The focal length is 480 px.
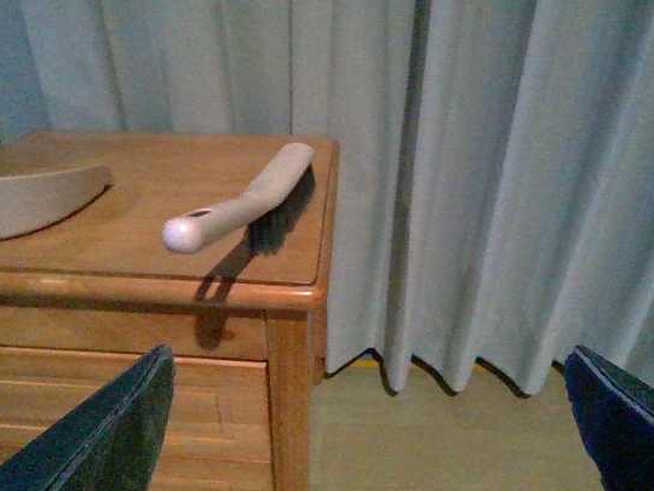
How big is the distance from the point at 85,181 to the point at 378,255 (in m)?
0.56

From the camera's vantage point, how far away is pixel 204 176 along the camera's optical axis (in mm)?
611

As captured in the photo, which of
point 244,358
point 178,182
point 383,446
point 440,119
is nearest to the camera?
point 244,358

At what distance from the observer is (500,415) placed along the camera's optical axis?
98.2cm

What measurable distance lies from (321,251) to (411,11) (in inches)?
16.49

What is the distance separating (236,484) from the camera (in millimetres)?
576

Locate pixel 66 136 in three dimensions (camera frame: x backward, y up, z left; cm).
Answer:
(-73.8, 16.7, 40.1)

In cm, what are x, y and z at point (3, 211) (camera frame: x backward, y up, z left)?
(-44.2, 3.1, 29.9)

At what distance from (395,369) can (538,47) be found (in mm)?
651

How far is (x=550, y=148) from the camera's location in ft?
2.55

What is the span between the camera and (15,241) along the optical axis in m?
0.46

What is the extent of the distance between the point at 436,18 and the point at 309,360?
1.597 ft

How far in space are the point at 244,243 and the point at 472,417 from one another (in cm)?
72.4

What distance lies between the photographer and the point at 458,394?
1.03 m

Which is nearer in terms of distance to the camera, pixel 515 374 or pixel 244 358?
pixel 244 358

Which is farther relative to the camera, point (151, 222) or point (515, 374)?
point (515, 374)

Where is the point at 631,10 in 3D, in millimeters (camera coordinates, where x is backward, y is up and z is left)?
(-643, 314, -407)

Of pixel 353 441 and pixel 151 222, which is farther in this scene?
pixel 353 441

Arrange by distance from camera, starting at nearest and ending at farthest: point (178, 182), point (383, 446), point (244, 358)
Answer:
point (244, 358)
point (178, 182)
point (383, 446)

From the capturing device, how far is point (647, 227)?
0.82m

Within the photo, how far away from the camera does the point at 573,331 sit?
99.2 cm

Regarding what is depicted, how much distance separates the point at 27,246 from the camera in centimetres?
45.4

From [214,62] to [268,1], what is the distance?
115 millimetres
